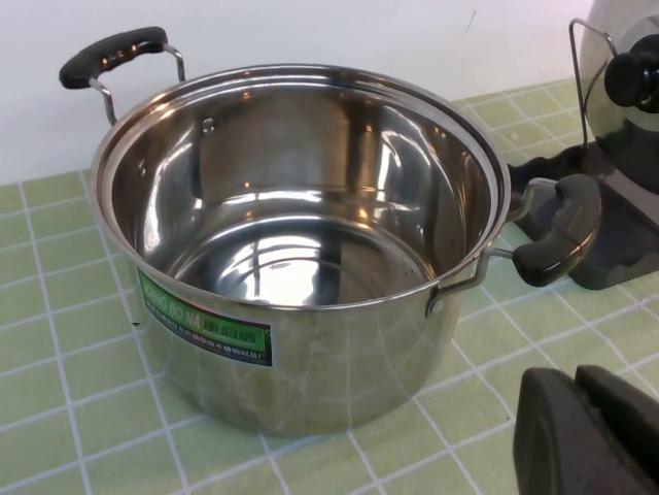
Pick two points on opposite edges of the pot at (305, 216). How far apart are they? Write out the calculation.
Actual size ~ 25.2 cm
Edge pixels: (270, 432), (346, 68)
Size in pixels = sqrt((346 - 270)**2 + (432 - 68)**2) = 372 px
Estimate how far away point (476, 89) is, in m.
0.675
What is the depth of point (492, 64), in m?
0.658
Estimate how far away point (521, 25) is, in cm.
63.5
